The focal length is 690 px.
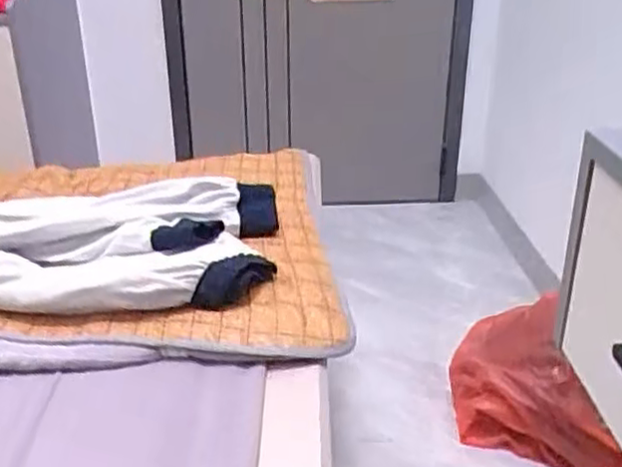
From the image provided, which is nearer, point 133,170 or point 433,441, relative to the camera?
point 133,170

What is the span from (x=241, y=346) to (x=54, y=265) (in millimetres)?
253

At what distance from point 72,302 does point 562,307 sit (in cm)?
51.2

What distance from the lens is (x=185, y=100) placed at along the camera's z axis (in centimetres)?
207.2

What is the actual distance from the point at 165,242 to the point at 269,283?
13.5 cm

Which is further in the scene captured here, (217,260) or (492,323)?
(492,323)

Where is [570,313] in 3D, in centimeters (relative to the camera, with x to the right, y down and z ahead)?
(22.7, 7.0, 61.5)

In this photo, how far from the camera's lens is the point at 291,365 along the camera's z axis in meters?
0.75

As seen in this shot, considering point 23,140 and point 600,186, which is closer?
point 600,186

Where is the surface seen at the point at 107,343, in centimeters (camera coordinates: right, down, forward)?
(-21.9, 11.8, 73.6)

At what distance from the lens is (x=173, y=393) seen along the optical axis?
2.400ft

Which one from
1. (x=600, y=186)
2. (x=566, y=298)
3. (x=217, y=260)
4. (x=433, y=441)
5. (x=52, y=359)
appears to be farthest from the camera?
(x=433, y=441)

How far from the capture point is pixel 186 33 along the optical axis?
1.86m

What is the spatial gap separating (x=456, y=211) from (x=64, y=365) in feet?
5.75

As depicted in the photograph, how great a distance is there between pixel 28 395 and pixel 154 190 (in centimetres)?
30.4

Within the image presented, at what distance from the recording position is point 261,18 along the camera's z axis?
1552 millimetres

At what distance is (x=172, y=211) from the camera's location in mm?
906

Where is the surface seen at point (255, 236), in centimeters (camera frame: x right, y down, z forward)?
(-7.7, 0.5, 95.7)

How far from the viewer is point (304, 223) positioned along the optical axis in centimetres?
101.5

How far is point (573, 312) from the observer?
2.011 ft

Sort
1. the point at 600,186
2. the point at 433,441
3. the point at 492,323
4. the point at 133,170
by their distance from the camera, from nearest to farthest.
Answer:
the point at 600,186 < the point at 133,170 < the point at 433,441 < the point at 492,323

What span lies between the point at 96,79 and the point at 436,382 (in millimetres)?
1285

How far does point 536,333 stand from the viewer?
4.451 ft
